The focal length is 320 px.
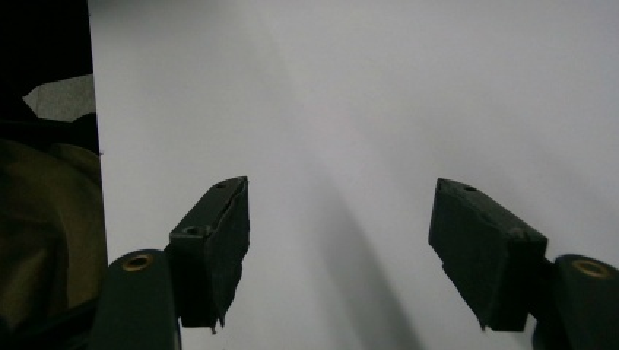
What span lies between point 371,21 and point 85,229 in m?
0.304

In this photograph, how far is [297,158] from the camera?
185mm

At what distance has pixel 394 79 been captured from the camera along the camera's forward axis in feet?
0.645

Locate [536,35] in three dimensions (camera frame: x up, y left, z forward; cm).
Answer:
(8.3, -13.5, 18.8)

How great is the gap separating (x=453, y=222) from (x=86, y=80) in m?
1.529

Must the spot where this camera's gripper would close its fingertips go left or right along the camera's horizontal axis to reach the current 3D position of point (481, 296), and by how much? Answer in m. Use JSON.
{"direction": "right", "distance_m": 0.032}

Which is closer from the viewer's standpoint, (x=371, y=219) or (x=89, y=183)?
(x=371, y=219)

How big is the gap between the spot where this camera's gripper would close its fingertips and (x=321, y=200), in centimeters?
5.6

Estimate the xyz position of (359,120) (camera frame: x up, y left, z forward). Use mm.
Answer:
(32, -30, 188)

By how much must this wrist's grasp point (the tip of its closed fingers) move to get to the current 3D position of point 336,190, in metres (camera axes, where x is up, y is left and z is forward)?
(-0.002, -0.006, 0.057)

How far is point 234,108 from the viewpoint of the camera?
217 mm

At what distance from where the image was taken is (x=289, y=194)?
0.174 m

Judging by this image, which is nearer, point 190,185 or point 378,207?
point 378,207

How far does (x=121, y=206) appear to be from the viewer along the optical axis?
7.74 inches

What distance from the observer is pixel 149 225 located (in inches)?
7.30

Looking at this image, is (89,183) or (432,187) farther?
(89,183)

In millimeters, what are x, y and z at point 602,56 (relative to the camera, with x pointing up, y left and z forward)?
(64, -158, 171)

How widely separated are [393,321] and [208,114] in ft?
0.564

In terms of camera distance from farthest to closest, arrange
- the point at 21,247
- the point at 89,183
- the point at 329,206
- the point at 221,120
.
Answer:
the point at 89,183 > the point at 21,247 > the point at 221,120 > the point at 329,206

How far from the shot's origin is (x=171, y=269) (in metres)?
0.072

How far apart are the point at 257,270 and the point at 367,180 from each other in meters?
0.073

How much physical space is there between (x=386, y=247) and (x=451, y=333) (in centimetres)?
4.3

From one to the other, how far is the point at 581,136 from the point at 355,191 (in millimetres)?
112

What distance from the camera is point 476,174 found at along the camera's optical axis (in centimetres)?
15.5

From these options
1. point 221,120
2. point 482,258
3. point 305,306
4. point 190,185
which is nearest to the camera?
point 482,258

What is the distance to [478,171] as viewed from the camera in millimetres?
156

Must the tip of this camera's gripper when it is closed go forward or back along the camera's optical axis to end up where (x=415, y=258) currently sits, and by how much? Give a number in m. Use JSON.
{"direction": "forward", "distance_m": 0.031}
